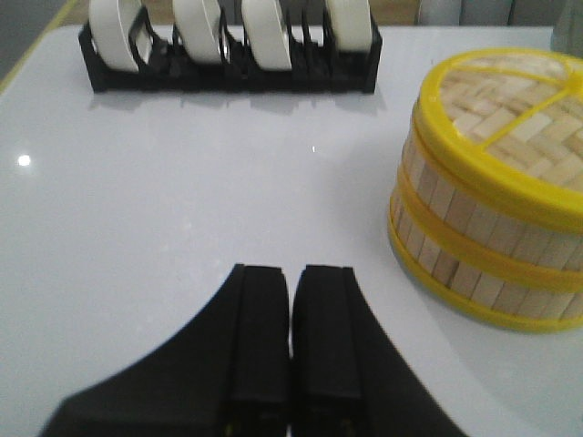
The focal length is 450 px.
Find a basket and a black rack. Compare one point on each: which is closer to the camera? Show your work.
Basket: pixel (486, 208), depth ≈ 32.3 cm
Black rack: pixel (321, 68), depth ≈ 66.2 cm
Depths: 32.3 < 66.2
Closer to the camera: basket
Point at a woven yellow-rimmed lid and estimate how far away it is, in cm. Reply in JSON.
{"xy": [498, 111], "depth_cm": 34.2}
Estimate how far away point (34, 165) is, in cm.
51.4
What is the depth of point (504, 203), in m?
0.311
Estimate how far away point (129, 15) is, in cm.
62.1
